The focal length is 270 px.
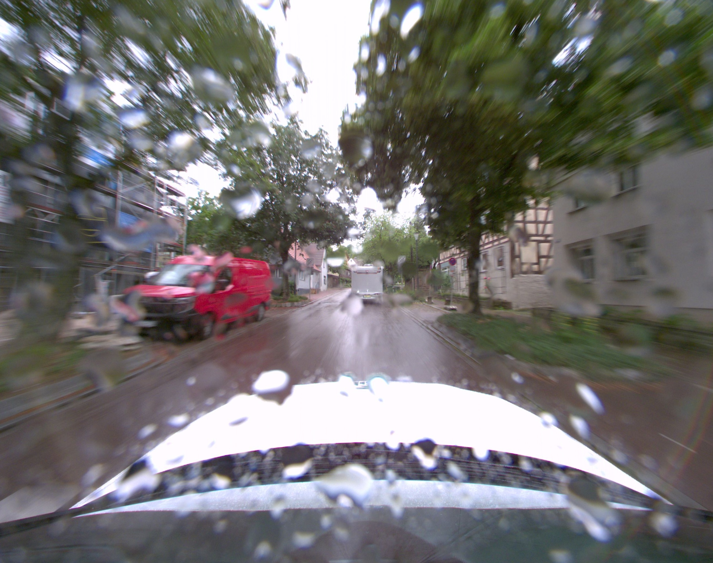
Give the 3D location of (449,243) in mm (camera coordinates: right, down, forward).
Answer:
(3692, -1496, 11143)

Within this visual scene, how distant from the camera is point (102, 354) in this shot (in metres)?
4.80

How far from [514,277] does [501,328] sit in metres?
9.10

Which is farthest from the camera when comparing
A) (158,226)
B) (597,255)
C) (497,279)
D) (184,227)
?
(184,227)

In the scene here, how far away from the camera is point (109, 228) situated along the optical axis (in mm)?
14842

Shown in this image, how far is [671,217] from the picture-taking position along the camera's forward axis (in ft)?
22.3

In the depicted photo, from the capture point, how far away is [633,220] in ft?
25.4

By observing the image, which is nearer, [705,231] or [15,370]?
[15,370]

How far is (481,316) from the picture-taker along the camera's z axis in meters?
8.48

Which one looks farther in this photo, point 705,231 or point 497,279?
point 497,279

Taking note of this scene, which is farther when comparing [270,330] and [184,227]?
[184,227]

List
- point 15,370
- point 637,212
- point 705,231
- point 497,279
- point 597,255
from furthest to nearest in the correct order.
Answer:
1. point 497,279
2. point 597,255
3. point 637,212
4. point 705,231
5. point 15,370

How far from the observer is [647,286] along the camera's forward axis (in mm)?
7391

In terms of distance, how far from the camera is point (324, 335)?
24.5ft

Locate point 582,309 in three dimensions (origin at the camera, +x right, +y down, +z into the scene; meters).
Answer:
(7.72, 1.00, 9.31)

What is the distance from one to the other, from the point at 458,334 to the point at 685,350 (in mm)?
4229

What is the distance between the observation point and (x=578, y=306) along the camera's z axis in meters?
9.13

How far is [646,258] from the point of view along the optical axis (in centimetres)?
746

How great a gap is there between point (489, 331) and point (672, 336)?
383 cm

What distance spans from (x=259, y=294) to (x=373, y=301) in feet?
29.9

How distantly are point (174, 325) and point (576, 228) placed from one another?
43.1 feet

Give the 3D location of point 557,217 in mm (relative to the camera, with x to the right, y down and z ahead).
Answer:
(7733, -2426, 10499)

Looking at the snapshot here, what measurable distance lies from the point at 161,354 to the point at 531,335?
7.65 meters
